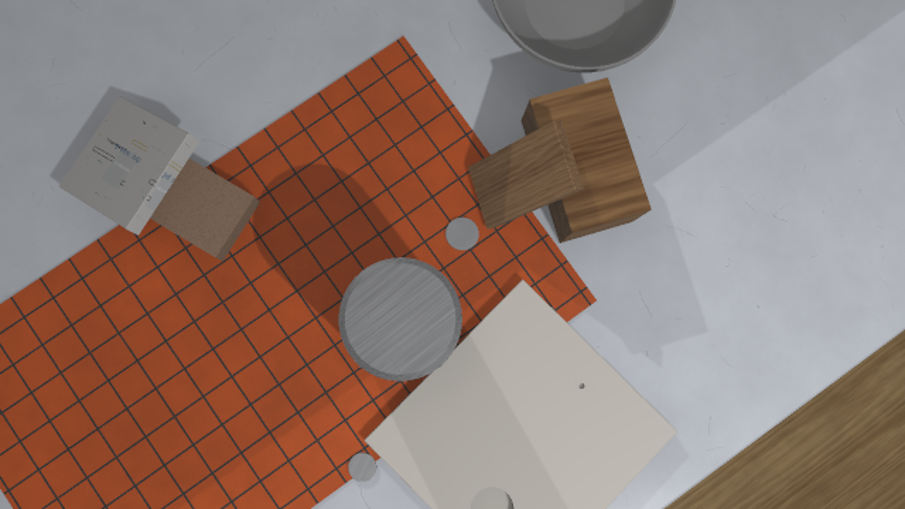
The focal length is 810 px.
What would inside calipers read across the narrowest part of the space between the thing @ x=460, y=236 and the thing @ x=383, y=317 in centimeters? 3.0 cm
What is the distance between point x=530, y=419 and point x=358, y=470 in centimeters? 12.8 cm
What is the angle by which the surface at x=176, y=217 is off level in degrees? 0 deg
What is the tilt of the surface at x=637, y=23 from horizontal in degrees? 39 deg
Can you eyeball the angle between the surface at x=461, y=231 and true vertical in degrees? 90 deg
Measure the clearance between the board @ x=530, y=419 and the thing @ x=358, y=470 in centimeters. 0.5 cm
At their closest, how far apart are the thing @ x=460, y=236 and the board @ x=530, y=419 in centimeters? 4.3 cm
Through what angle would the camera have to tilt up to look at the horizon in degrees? 83 deg
